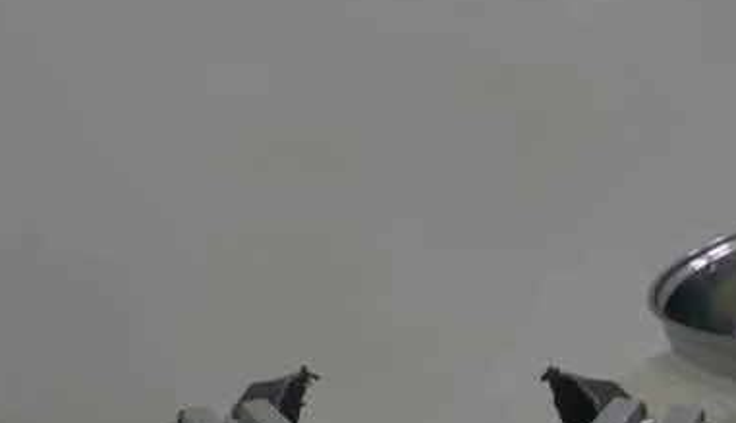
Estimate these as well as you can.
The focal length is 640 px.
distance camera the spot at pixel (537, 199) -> 24.1 in
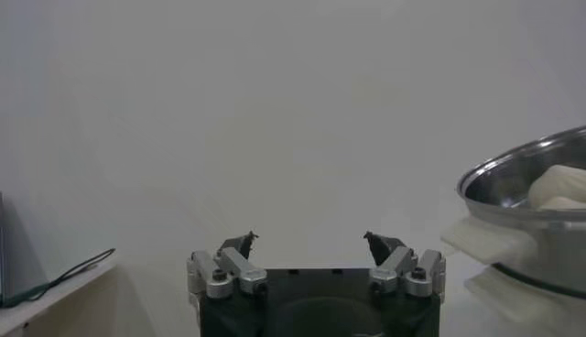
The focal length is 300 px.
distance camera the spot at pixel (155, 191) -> 25.4 in
